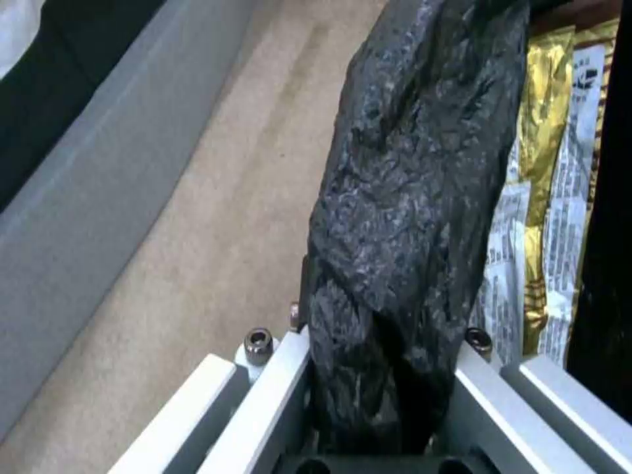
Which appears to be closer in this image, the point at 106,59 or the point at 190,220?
the point at 106,59

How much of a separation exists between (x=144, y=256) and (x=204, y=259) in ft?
0.38

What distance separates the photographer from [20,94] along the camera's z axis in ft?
1.30

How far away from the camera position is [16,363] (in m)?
0.45

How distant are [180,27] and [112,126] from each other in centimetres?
20.3

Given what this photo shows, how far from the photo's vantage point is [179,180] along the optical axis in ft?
2.13

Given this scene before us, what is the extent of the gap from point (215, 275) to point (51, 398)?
0.28 meters

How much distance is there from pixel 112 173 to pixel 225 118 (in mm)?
269

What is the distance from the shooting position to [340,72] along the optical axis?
2.403 ft

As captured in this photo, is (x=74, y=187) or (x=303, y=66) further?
(x=303, y=66)

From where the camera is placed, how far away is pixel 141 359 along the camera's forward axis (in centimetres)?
50.2

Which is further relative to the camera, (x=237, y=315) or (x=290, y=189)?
(x=290, y=189)

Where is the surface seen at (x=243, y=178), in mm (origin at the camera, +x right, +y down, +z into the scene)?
(-145, -92, 633)

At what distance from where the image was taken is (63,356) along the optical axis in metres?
0.52

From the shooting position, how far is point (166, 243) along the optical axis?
589 mm

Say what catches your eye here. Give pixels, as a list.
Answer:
- long yellow-silver wrapper [546,198]

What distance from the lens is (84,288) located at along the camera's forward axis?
515 mm

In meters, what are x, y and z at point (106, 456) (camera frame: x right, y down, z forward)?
(-0.296, 0.228, 0.449)
